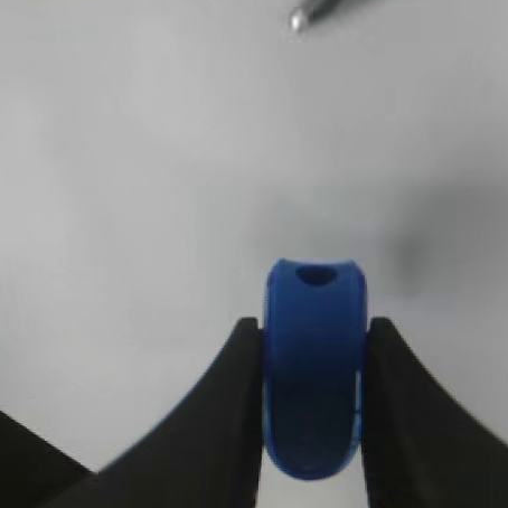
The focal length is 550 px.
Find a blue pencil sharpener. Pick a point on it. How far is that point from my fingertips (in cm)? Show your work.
Where the fingertips would meet: pixel (310, 333), depth ~ 12.1 cm
Blue pencil sharpener: pixel (310, 291), depth ~ 10.6 cm
Forward = object depth - fingertip depth = 10.6 - 12.1 = -1.5 cm
Right of the fingertips ~ 0.0 cm
Down from the fingertips ~ -1.1 cm
Total distance = sqrt(forward**2 + right**2 + down**2) = sqrt((-1.5)**2 + 0.0**2 + (-1.1)**2) = 1.9 cm
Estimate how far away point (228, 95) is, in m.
0.138
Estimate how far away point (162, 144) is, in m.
0.145
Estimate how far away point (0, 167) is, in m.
0.152
